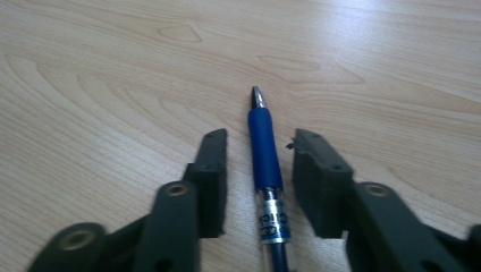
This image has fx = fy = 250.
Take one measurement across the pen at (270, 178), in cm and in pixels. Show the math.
True span: about 1.1 cm
Opposite edges: (254, 181), (280, 177)
Span in the image = sqrt((280 - 254)^2 + (181 - 177)^2) = 26 px
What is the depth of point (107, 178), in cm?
11.2
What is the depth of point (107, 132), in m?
0.124
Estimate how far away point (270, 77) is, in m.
0.140
